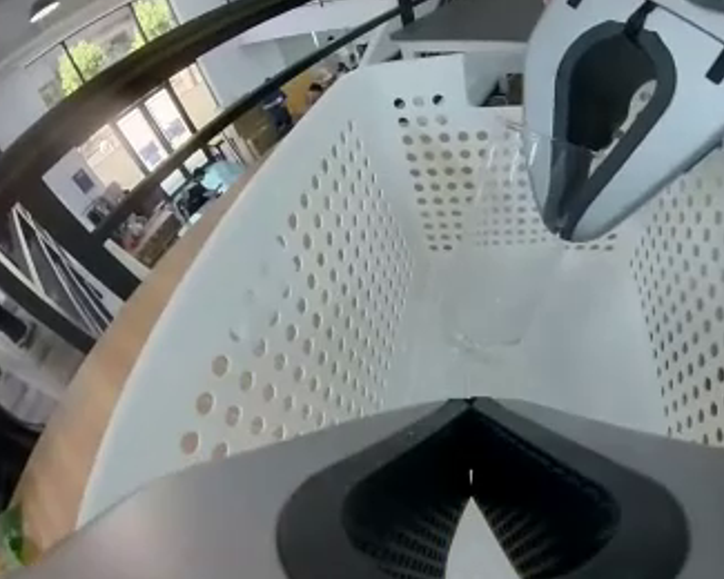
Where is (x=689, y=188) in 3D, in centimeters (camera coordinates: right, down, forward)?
(21.7, -6.4, 15.0)

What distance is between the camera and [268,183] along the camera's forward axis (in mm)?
165

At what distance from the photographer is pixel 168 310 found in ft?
0.415

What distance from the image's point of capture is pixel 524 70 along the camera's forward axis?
11.5 centimetres

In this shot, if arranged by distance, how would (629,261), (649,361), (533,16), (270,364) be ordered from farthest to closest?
(533,16) > (629,261) > (649,361) > (270,364)

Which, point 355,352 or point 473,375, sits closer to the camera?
point 355,352

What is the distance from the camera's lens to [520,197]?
0.407 feet

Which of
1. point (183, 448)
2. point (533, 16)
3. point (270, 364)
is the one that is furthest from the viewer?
point (533, 16)

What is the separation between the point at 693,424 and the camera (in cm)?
14.4

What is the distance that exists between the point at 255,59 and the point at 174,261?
7.752m

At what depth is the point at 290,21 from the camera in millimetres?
5773

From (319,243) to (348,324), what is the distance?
0.201 ft

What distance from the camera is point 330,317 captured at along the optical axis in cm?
21.4

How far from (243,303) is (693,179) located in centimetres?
27.8

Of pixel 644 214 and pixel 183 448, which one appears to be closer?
pixel 183 448

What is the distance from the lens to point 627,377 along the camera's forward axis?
0.724 ft

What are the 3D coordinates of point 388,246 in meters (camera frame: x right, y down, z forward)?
(0.022, -0.037, 0.290)

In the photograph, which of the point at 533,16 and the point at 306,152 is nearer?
the point at 306,152

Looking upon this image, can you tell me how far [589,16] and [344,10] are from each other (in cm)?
710.4

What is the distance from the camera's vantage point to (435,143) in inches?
9.66

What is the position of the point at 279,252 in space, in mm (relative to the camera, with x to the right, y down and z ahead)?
(-42, -18, 175)

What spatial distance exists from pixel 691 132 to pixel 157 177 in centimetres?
91.8

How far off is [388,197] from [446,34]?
1033 millimetres
